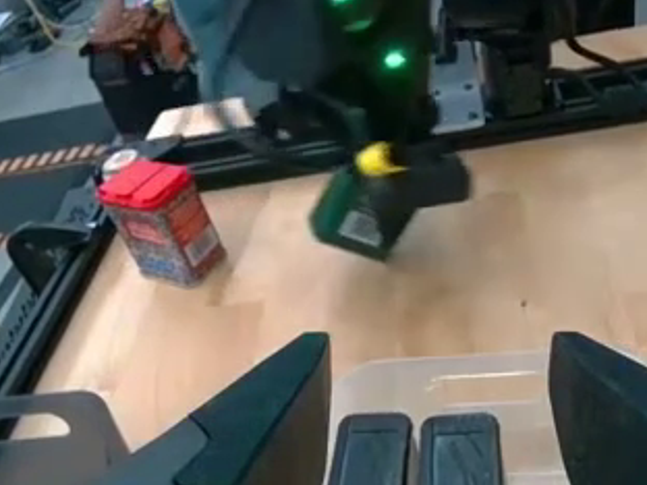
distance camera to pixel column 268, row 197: 58.6 centimeters
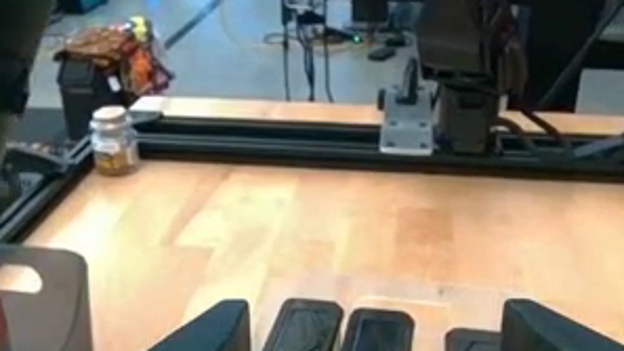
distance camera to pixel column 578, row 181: 63.6 centimeters
